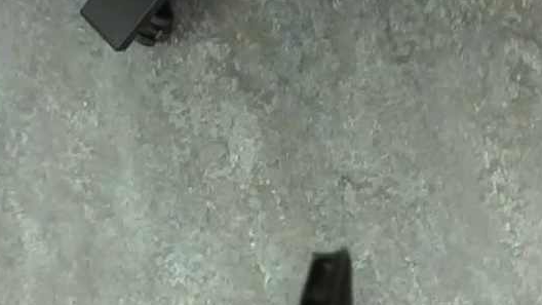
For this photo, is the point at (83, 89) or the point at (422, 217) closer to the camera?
the point at (422, 217)
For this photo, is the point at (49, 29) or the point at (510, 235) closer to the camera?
the point at (510, 235)
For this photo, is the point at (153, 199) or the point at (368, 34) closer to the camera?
the point at (368, 34)
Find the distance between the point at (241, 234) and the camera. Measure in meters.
1.028 m
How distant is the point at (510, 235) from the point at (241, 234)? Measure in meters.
0.359 m
